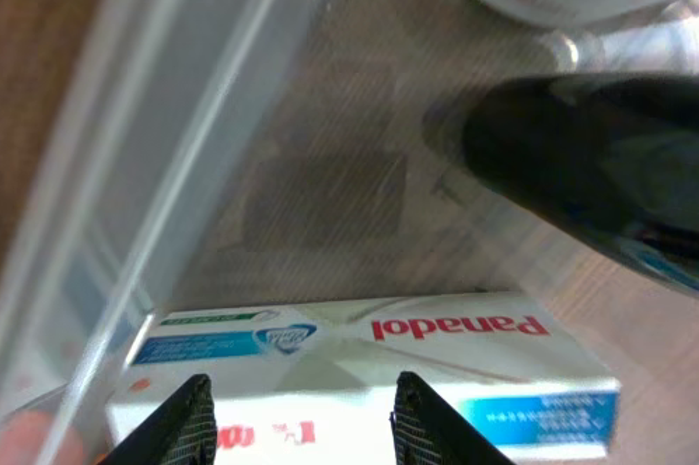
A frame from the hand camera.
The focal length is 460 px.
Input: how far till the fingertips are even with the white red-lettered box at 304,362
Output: about 1.9 cm
